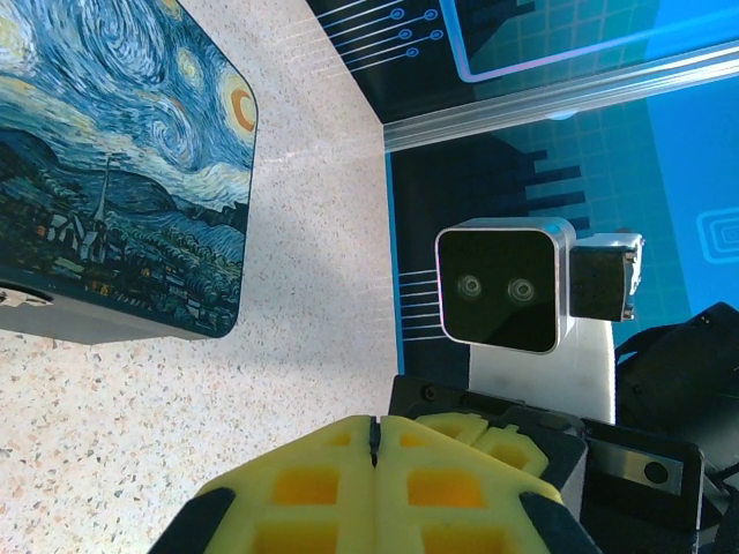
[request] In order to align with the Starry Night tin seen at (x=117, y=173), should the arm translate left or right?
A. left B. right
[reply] A
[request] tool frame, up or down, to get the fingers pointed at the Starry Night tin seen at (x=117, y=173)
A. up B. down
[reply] A
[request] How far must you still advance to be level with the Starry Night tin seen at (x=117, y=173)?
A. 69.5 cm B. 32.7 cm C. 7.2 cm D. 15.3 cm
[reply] C
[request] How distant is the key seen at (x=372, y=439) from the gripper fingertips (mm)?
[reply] 17 mm.
